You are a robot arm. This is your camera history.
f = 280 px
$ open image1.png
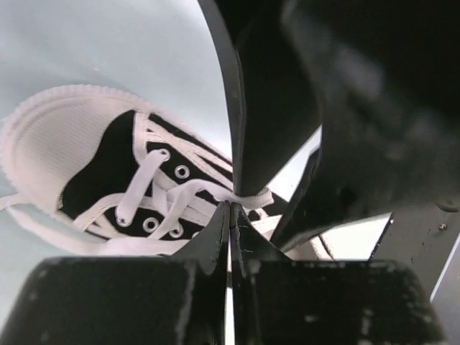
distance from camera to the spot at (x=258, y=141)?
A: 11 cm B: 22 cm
A
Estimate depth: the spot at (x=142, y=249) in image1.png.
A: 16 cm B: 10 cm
A
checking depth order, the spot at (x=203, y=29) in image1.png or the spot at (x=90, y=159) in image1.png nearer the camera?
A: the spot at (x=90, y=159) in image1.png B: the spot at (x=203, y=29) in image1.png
A
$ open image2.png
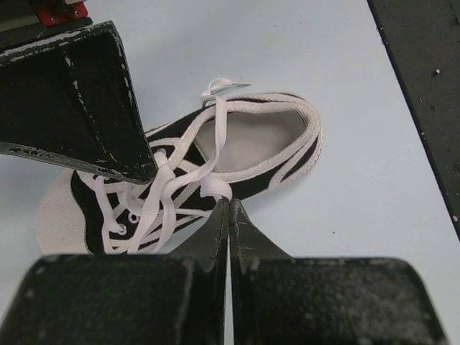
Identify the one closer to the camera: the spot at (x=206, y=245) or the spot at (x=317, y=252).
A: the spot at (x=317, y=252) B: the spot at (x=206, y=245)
B
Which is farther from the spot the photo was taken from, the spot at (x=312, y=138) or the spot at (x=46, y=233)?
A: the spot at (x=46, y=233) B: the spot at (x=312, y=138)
A
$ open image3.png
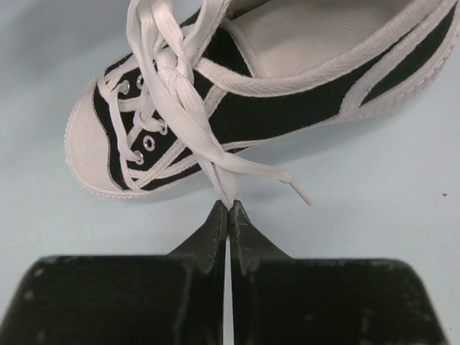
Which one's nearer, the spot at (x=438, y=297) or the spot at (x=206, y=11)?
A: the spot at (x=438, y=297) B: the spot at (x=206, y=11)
B
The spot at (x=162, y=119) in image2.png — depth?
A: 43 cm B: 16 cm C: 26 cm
C
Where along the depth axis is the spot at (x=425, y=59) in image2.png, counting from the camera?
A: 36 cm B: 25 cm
B
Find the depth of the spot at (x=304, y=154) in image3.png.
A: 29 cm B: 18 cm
B
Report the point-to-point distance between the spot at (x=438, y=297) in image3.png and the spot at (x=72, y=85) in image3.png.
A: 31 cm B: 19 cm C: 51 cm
A
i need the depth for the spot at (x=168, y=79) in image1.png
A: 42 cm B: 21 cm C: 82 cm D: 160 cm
B
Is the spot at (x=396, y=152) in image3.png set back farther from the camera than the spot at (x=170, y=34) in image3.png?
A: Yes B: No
A
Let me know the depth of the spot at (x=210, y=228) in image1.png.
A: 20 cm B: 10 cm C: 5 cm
B
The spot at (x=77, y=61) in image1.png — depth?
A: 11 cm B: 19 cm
B
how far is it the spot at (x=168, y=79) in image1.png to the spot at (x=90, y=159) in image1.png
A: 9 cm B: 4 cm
A
